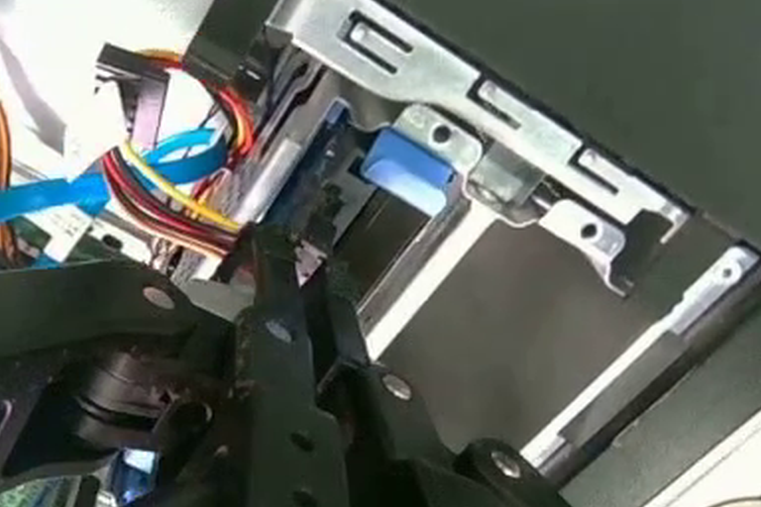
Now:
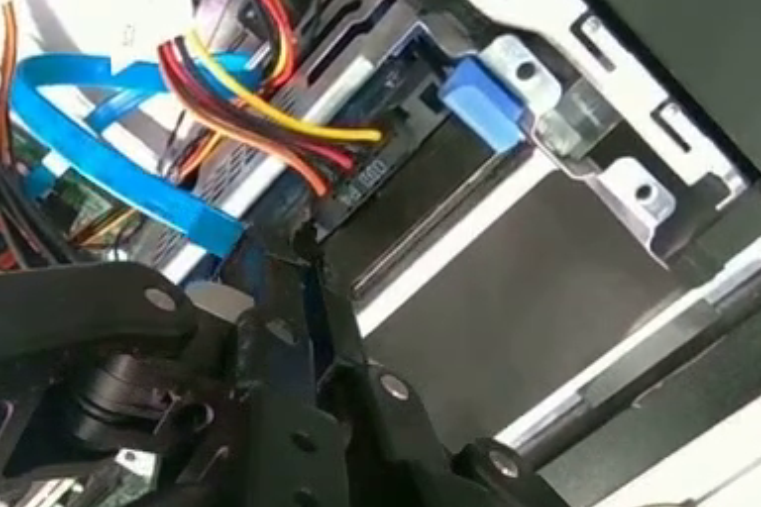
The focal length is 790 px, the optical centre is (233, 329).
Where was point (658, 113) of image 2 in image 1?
[576, 161]
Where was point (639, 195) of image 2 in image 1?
[584, 234]
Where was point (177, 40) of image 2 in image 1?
[114, 150]
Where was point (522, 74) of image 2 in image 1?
[438, 138]
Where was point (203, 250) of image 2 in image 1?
hidden
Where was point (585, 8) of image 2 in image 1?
[477, 75]
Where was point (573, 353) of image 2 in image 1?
[556, 391]
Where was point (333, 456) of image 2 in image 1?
on the gripper
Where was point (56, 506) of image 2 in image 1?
out of view
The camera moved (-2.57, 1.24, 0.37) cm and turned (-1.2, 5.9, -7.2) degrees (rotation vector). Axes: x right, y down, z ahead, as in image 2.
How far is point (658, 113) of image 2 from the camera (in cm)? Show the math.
Same point in image 1: (576, 161)
Lens distortion: small
With the camera's turn undone = (576, 161) rotated by (1.2, -5.9, 7.2) degrees = (503, 188)
Disparity in x = 503 - 658 = -155 px
Pixels from centre = 503 - 233 = 270 px
Depth = (focal length × move right - pixels from centre × move ahead) / disparity = (790 × (-2.57) - 270 × 0.37) / (-155) = (-2030.3 - 99.9) / (-155) = -2130.2 / (-155) = 13.7 cm
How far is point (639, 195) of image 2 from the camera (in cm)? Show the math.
Same point in image 1: (584, 234)
Lens distortion: small
With the camera's turn undone = (584, 234) rotated by (1.2, -5.9, 7.2) degrees = (501, 259)
Disparity in x = 501 - 639 = -138 px
Pixels from centre = 501 - 233 = 268 px
Depth = (focal length × move right - pixels from centre × move ahead) / disparity = (790 × (-2.57) - 268 × 0.37) / (-138) = (-2030.3 - 99.16) / (-138) = -2129.46 / (-138) = 15.4 cm
